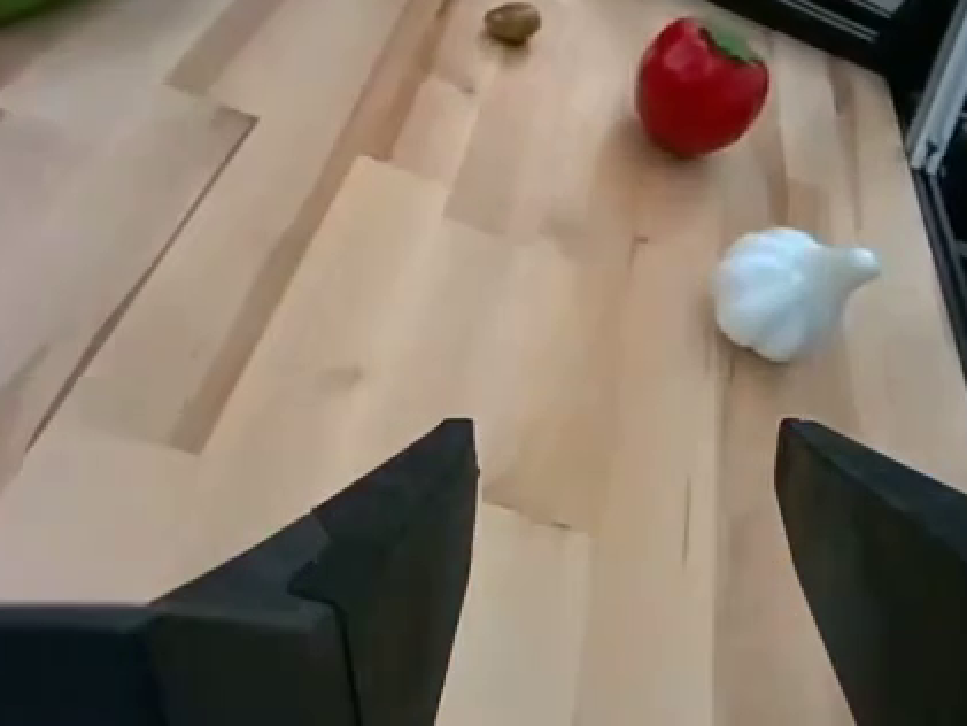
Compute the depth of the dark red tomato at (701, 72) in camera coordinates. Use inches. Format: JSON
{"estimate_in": 14.4}
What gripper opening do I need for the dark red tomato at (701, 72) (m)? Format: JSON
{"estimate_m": 0.066}
